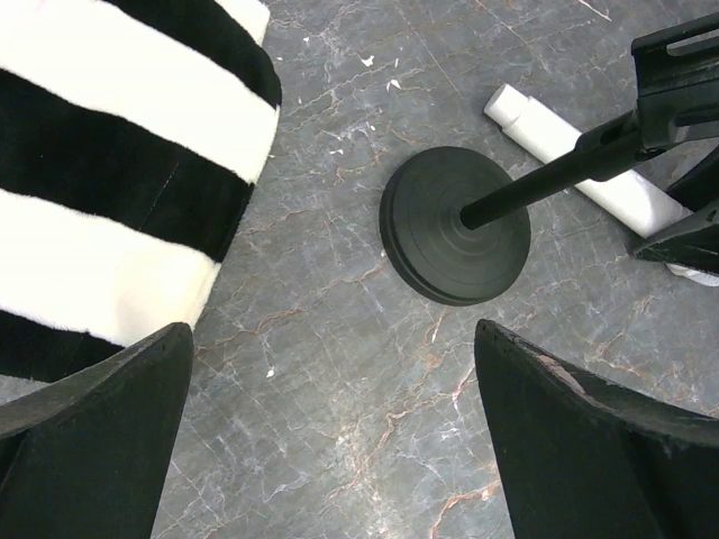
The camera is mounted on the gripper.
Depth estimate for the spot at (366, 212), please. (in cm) Approximately 32.5 cm.
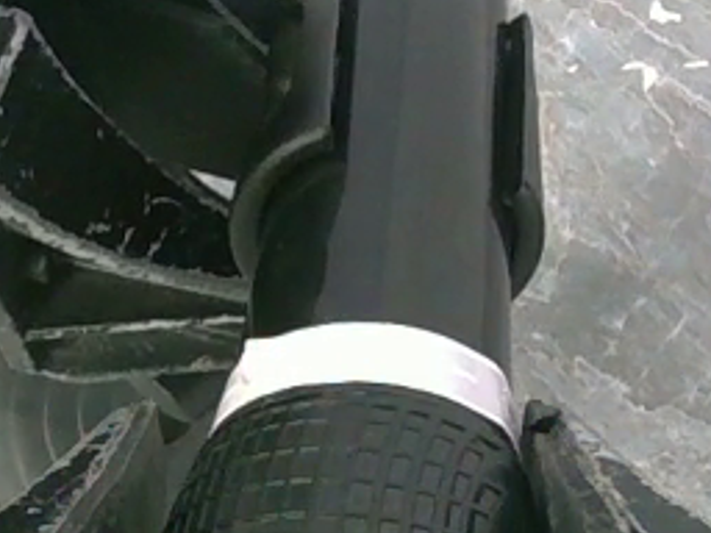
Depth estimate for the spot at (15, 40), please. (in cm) Approximately 14.3 cm.
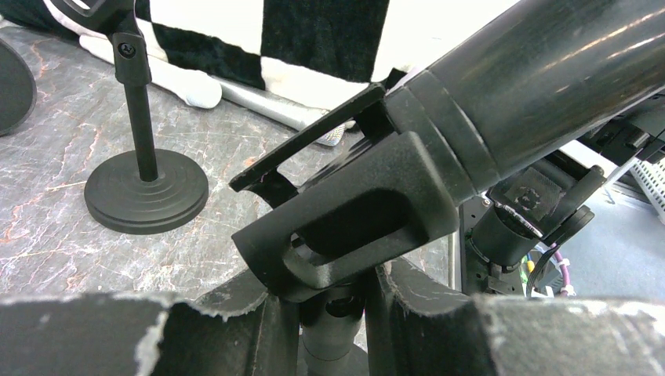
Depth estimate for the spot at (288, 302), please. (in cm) Approximately 8.2 cm.
